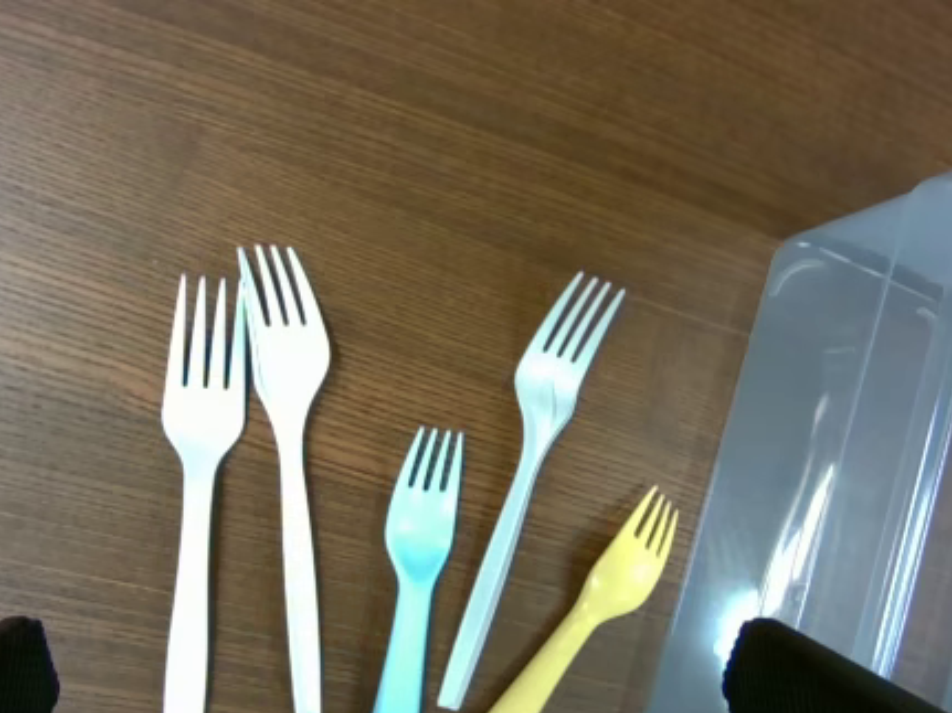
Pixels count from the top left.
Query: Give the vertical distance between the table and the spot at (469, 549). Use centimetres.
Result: 0.0 cm.
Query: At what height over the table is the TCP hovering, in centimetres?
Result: 16.1 cm.
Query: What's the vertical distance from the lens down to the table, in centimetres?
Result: 25.4 cm.
